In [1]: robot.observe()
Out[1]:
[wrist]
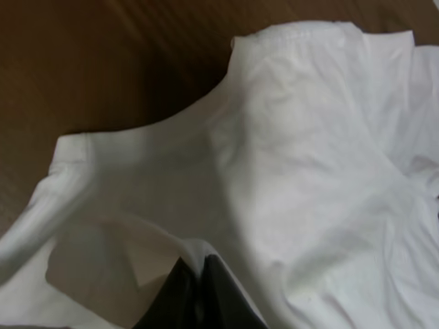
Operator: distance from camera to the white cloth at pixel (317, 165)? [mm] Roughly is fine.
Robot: 289 millimetres.
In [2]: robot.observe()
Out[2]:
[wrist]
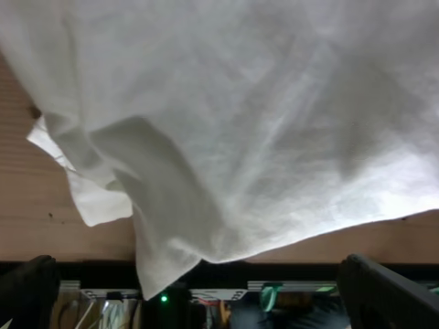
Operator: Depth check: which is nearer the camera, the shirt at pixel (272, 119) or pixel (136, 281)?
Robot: The shirt at pixel (272, 119).
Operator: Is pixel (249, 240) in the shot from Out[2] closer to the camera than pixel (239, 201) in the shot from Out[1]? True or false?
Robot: True.
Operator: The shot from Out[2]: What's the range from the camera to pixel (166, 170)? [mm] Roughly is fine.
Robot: 104 millimetres.
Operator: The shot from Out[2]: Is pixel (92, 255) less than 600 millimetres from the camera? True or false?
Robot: True.
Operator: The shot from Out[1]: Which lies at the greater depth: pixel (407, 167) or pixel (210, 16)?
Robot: Pixel (407, 167).
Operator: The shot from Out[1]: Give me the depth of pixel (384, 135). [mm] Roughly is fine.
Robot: 333 millimetres.
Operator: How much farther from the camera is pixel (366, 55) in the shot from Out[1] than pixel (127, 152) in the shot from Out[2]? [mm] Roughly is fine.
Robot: 233 millimetres.
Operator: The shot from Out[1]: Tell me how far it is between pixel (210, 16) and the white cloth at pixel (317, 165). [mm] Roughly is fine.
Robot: 166 millimetres.
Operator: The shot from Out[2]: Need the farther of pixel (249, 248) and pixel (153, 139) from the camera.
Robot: Pixel (249, 248).
